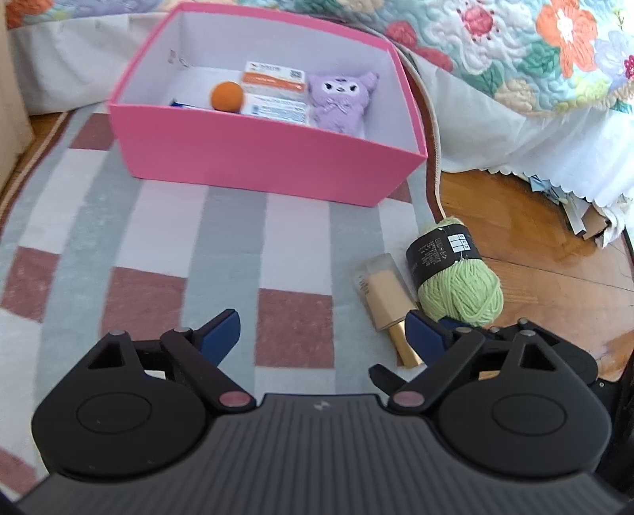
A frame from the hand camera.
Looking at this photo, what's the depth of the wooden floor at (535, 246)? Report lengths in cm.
Roughly 47.3 cm

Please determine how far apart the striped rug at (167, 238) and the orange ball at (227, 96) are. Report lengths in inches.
Roughly 6.9 in

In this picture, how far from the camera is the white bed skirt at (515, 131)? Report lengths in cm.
Roughly 35.3 cm

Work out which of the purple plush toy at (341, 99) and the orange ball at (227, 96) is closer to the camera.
The orange ball

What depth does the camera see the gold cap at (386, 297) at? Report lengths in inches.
Roughly 10.6 in

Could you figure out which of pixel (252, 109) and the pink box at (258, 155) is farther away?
Pixel (252, 109)

